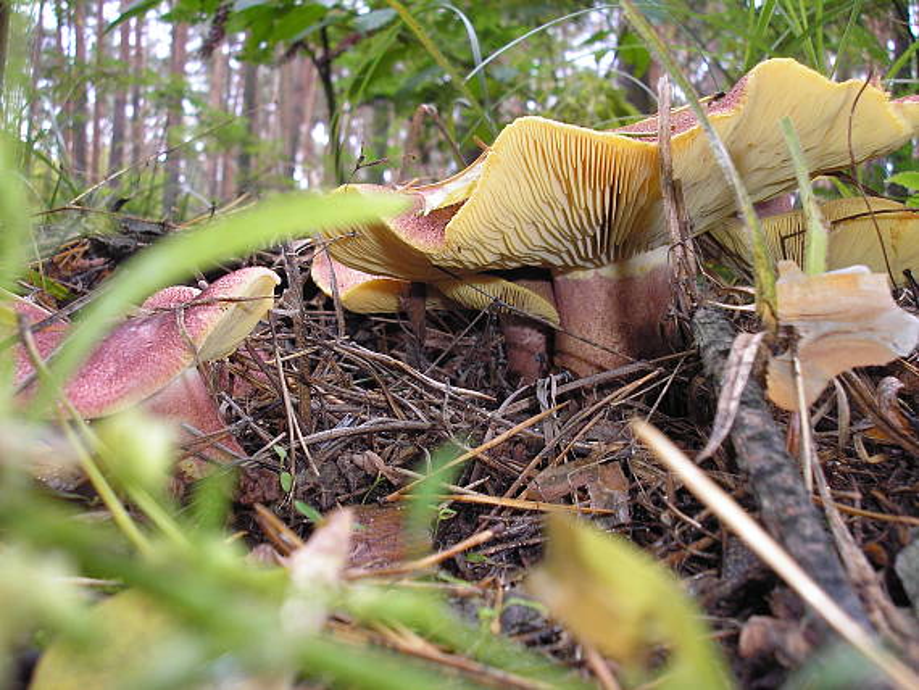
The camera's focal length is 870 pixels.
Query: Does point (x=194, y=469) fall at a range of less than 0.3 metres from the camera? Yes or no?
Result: yes
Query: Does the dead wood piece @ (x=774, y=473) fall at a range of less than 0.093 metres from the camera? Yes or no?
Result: no
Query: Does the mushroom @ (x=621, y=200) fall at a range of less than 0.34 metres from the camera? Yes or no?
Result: yes
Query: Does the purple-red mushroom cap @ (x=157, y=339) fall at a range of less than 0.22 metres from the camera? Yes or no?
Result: yes
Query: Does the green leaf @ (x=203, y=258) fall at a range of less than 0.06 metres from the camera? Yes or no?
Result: no
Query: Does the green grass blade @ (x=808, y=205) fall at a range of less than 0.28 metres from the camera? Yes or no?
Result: yes
